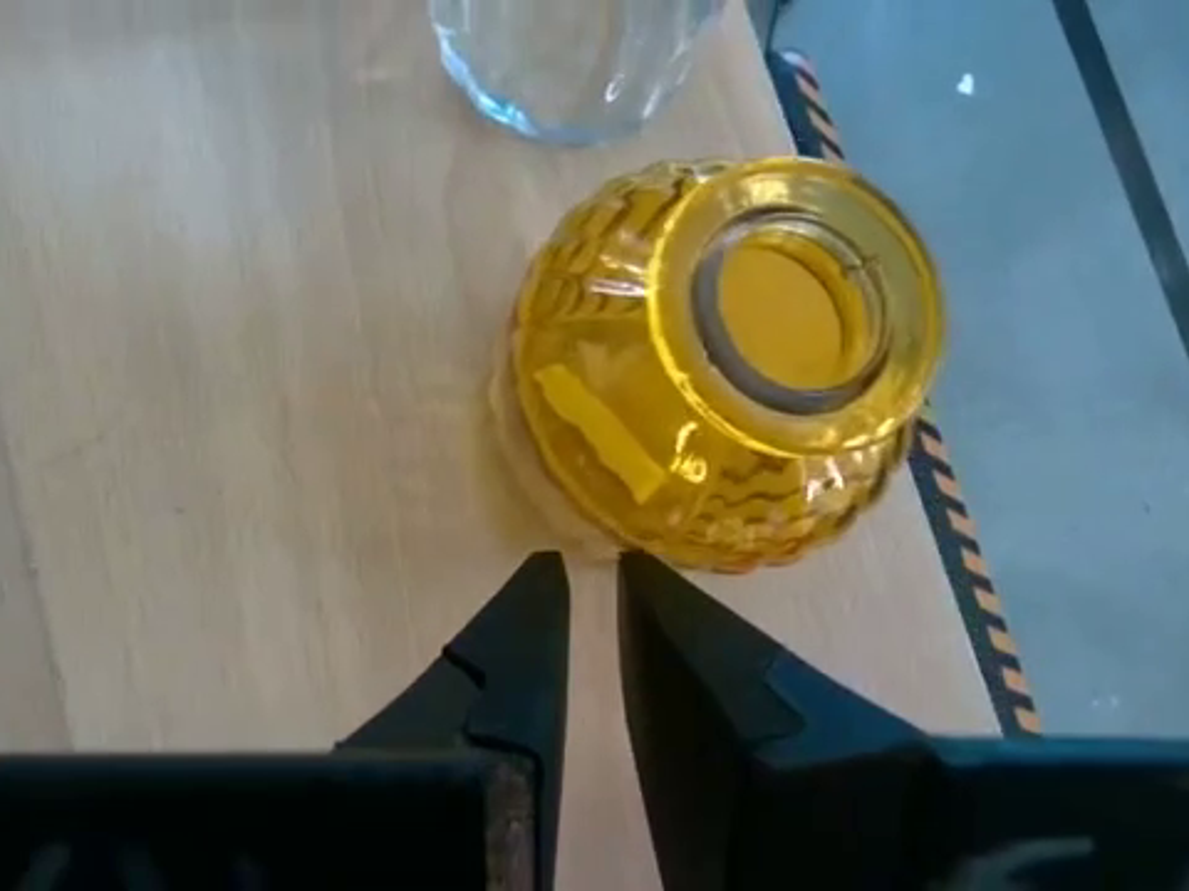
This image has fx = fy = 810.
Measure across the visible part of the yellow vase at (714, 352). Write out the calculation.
True size ≈ 5.6 cm
Endpoints: (520, 299), (917, 408)
Size in the image = √((917 − 520)² + (408 − 299)²) = 412 px
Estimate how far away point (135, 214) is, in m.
0.18
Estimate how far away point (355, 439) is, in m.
0.18
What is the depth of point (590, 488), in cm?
11.3
